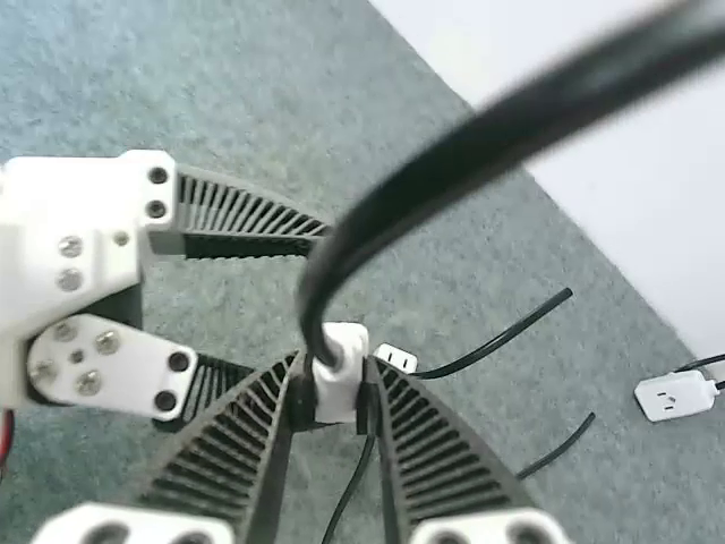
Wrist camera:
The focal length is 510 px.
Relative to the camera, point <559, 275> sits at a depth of 48.7 centimetres.
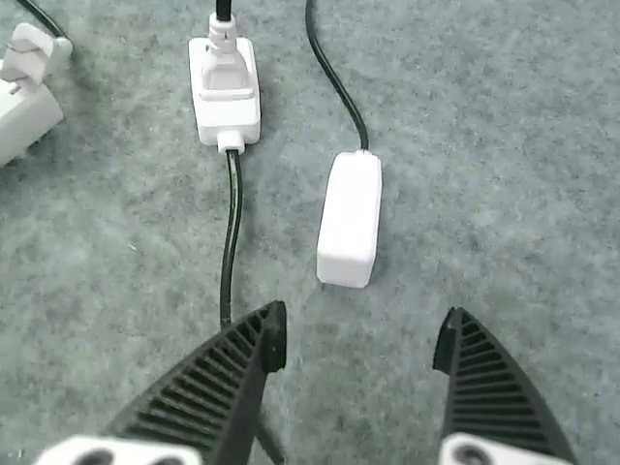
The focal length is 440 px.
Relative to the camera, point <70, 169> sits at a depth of 19.0 centimetres.
